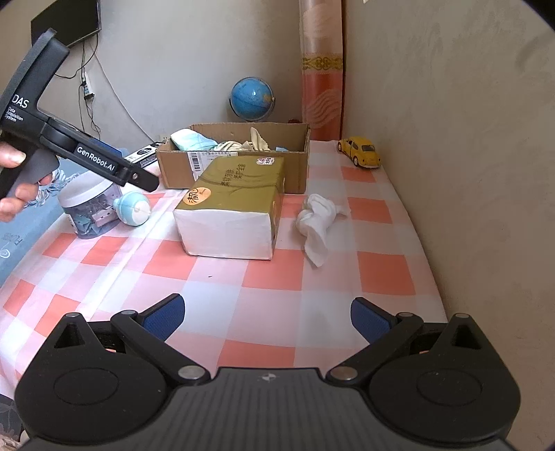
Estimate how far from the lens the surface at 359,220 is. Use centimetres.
It's about 31 cm away.
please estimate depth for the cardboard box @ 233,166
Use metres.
The depth is 0.30 m.
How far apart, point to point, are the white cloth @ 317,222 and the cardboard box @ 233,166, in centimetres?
Roughly 13 cm in a straight line.
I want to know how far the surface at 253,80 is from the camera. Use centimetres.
102 cm from the camera.
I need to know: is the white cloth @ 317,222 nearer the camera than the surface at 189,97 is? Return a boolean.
True
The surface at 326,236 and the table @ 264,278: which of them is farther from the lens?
The surface at 326,236 lies farther out.
